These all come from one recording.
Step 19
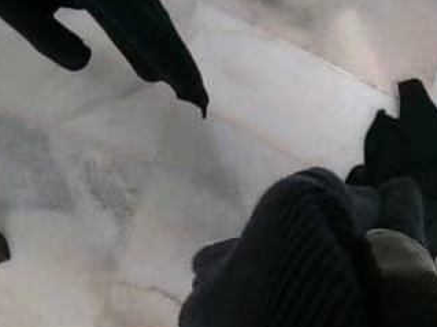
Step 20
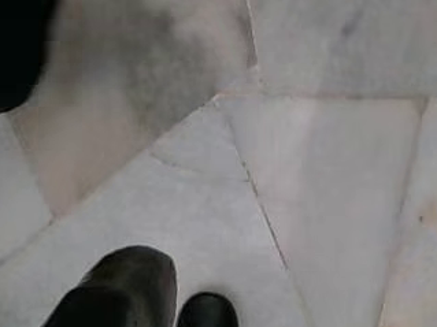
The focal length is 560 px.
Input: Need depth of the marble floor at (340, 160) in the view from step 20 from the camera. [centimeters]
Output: Close to 62.0 cm.
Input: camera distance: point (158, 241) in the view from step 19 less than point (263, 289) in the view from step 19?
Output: No.
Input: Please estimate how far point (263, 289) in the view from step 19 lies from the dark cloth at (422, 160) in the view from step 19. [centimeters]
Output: It's about 60.0 cm.
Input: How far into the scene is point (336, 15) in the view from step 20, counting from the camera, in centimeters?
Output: It's roughly 63.1 cm from the lens.
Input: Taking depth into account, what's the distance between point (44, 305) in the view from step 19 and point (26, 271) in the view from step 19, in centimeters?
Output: Straight line: 4.9 cm.
